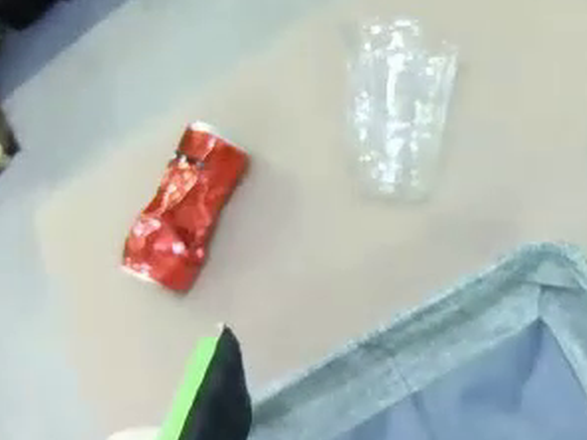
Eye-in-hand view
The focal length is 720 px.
For the log: distance between the red can @ 181,232 and the spot at pixel 453,38 (metres)? Number only. 0.253
From where the camera stands, is the spot at pixel 54,44 or the red can @ 181,232 closer? red can @ 181,232
From the camera, how far is the spot at pixel 179,359 (metres)? Number only. 0.551
From the camera's point of view, is the spot at pixel 494,70 more than 0.3 m away? Yes
Along the viewing direction, how far away is the spot at pixel 453,38 (metres)? Number only. 0.525
How much depth separates the spot at pixel 534,66 from the spot at pixel 119,56 (metres)? Number only. 1.501
Can you tell how far the spot at pixel 536,167 is from the camera (metres)? Number only. 0.472
How far is it from the spot at pixel 179,359 over to the spot at pixel 536,167 (metres)? Number only. 0.304
